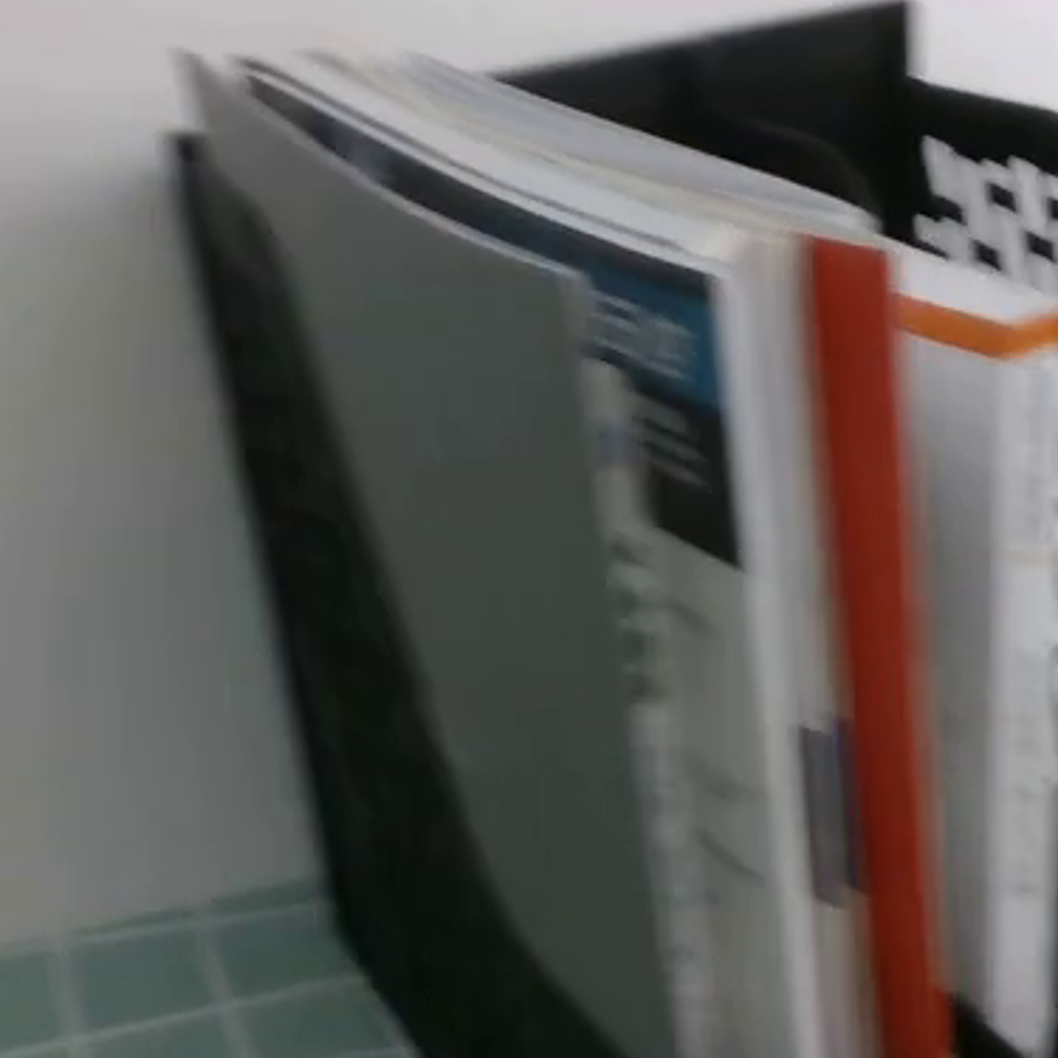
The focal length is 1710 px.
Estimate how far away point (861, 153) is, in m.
0.59
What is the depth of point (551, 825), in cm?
39.7
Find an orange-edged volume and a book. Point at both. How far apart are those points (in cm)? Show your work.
Orange-edged volume: at (881, 653), depth: about 33.3 cm
Book: at (986, 339), depth: about 32.8 cm
Difference in the image plane: about 6.3 cm
Depth difference = 33.3 - 32.8 = 0.5 cm
Straight-line distance = sqrt(difference in the image plane^2 + depth difference^2) = sqrt(6.3^2 + 0.5^2) = 6.3 cm
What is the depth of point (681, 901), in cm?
35.7
